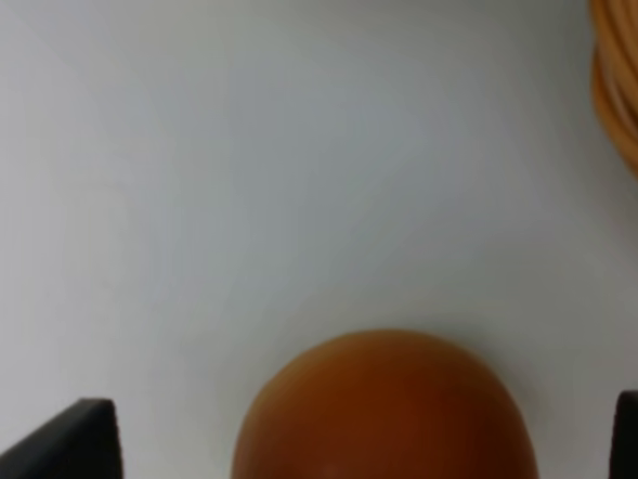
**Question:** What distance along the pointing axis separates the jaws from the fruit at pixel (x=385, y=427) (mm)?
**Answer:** Approx. 21 mm.

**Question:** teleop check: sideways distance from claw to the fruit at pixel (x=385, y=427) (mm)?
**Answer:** 4 mm right.

